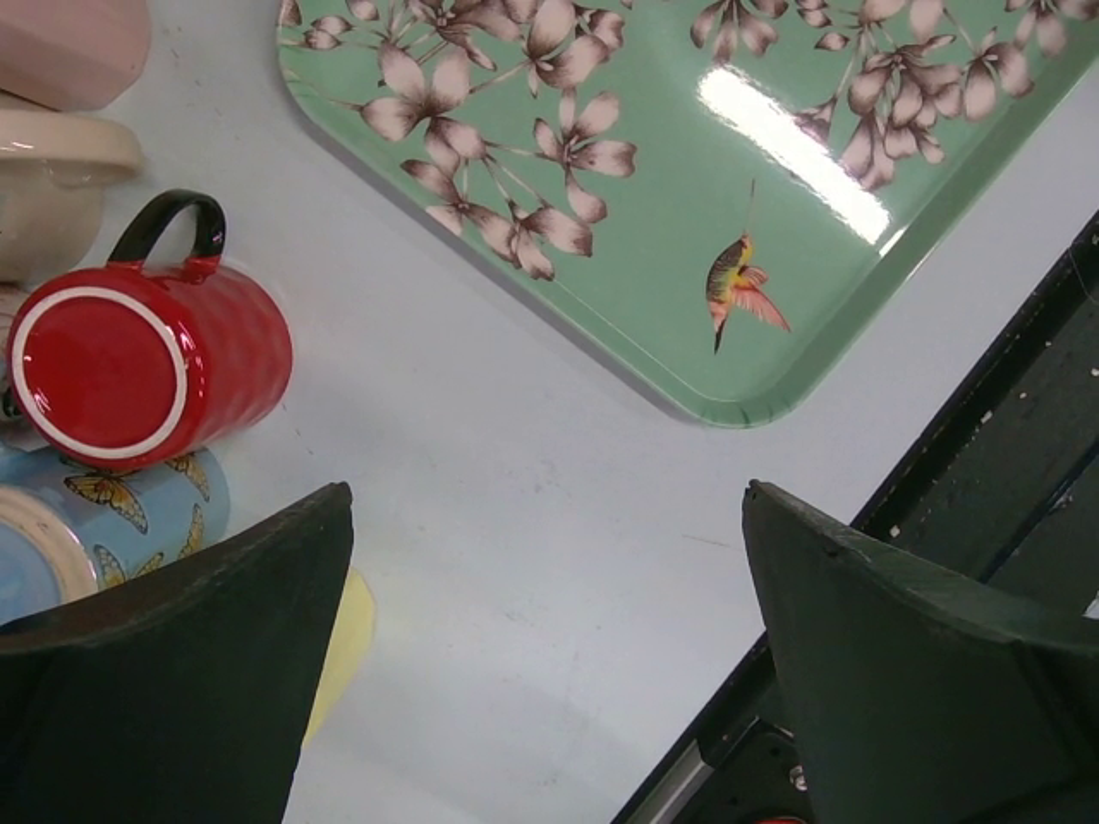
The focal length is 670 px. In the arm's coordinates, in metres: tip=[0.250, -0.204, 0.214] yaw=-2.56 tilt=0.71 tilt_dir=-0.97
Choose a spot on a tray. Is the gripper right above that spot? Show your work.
Tray: pixel (696, 175)
Where the gripper would land: (557, 384)
Gap right in the image ≈ 0.067 m
Gap up in the image ≈ 0.102 m
Image right, in the arm's axes = (cos(yaw), sin(yaw)) = (cos(-2.56), sin(-2.56)) = (-0.836, -0.549)
Image up, in the arm's axes = (-sin(yaw), cos(yaw)) = (0.549, -0.836)
Move = gap right × image right + gap up × image up = 0.067 × (-0.836, -0.549) + 0.102 × (0.549, -0.836) = (0.000, -0.122) m
New position = tip + move = (0.250, -0.204) + (0.000, -0.122) = (0.250, -0.326) m
Length of the move = √(0.000² + (-0.122)²) = 0.122 m
Lined up (within 0.02 m)? 0.122 ≥ 0.02, so no
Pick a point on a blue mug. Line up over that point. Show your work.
Blue mug: pixel (86, 531)
Where the gripper would land: (557, 384)
Gap right in the image ≈ -0.183 m
Gap up in the image ≈ -0.044 m
Image right, in the arm's axes = (cos(yaw), sin(yaw)) = (cos(-2.56), sin(-2.56)) = (-0.836, -0.549)
Image up, in the arm's axes = (-sin(yaw), cos(yaw)) = (0.549, -0.836)
Move = gap right × image right + gap up × image up = -0.183 × (-0.836, -0.549) + (-0.044) × (0.549, -0.836) = (0.129, 0.137) m
New position = tip + move = (0.250, -0.204) + (0.129, 0.137) = (0.379, -0.067) m
Length of the move = √(0.129² + 0.137²) = 0.188 m
Lined up already (within 0.02 m)? 0.188 ≥ 0.02, so no
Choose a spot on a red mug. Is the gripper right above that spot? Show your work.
Red mug: pixel (134, 361)
Where the gripper would land: (557, 384)
Gap right in the image ≈ -0.165 m
Gap up in the image ≈ 0.021 m
Image right, in the arm's axes = (cos(yaw), sin(yaw)) = (cos(-2.56), sin(-2.56)) = (-0.836, -0.549)
Image up, in the arm's axes = (-sin(yaw), cos(yaw)) = (0.549, -0.836)
Move = gap right × image right + gap up × image up = -0.165 × (-0.836, -0.549) + 0.021 × (0.549, -0.836) = (0.149, 0.073) m
New position = tip + move = (0.250, -0.204) + (0.149, 0.073) = (0.399, -0.131) m
Length of the move = √(0.149² + 0.073²) = 0.166 m
Lined up (within 0.02 m)? 0.166 ≥ 0.02, so no
